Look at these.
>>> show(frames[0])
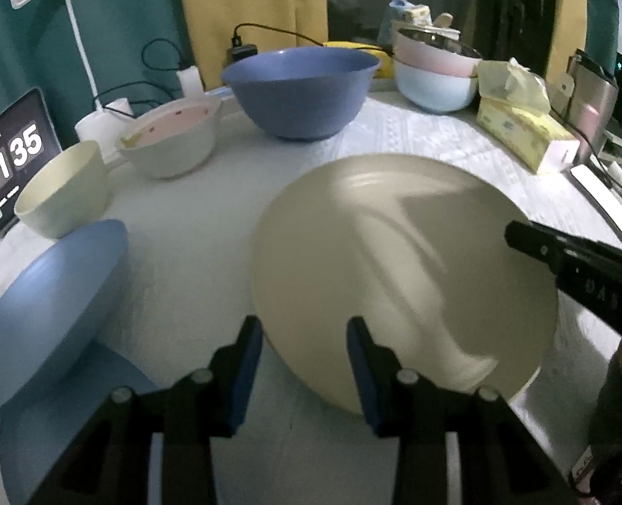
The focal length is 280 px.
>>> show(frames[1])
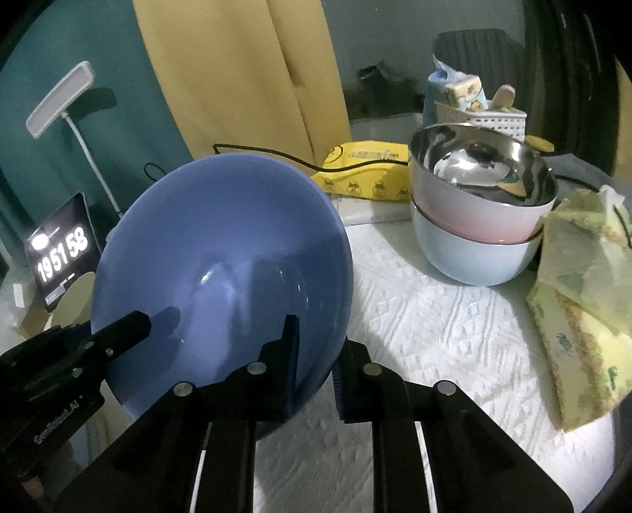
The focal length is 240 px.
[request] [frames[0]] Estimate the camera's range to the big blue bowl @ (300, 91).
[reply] 199 millimetres
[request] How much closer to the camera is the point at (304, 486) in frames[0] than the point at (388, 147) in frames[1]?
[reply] 165 millimetres
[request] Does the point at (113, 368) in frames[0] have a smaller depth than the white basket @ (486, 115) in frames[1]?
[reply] yes
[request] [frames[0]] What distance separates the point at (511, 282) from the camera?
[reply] 144 millimetres
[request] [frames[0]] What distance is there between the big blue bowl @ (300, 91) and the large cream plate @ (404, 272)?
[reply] 161 millimetres
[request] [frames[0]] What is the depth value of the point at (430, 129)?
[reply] 290 millimetres
